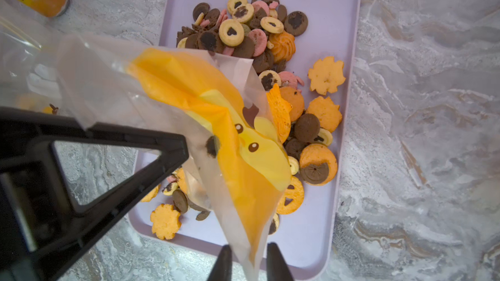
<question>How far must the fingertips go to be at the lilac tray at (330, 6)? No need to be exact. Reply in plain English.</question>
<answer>The gap is 29 cm.</answer>
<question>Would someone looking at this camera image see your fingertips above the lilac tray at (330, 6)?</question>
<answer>No.</answer>
